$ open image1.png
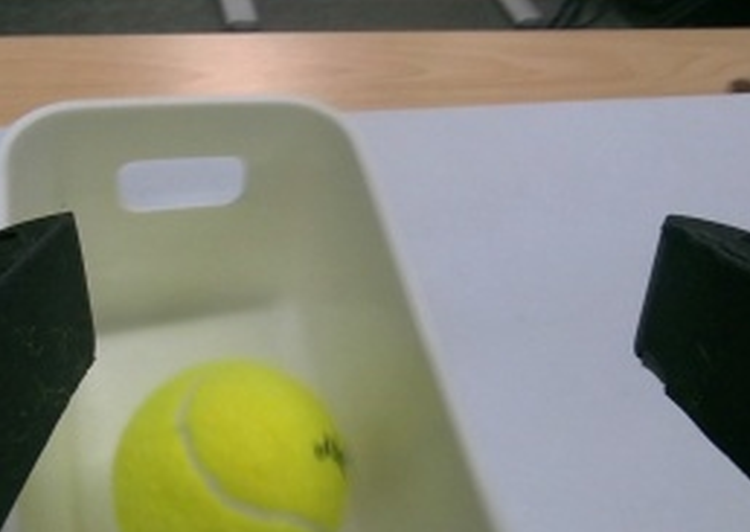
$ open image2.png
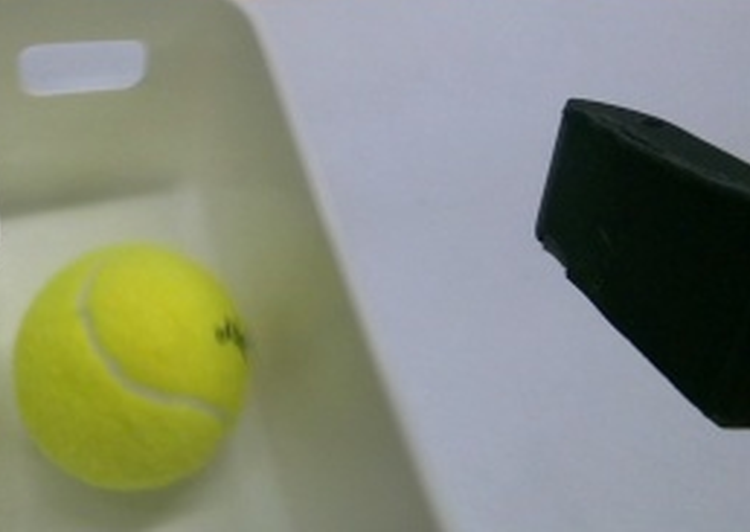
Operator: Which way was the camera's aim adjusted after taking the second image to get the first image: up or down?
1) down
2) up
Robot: 2
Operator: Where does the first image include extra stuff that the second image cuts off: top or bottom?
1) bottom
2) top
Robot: 2
